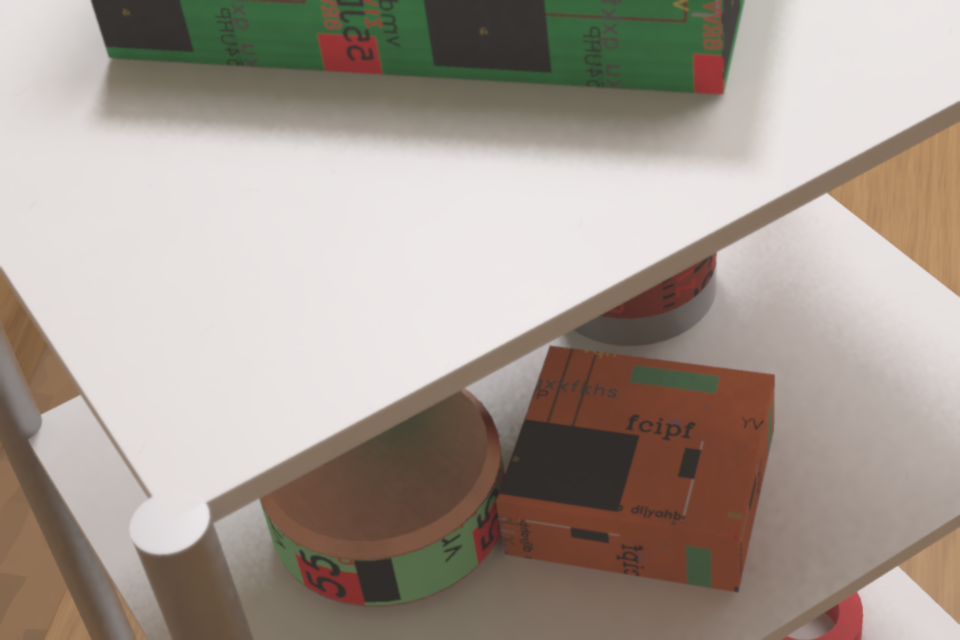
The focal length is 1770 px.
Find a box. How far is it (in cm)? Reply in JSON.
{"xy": [639, 467], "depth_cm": 59.2}
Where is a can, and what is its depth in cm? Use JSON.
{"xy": [395, 509], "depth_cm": 58.6}
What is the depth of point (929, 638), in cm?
79.1
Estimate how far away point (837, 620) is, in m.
0.794
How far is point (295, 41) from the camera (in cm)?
49.5
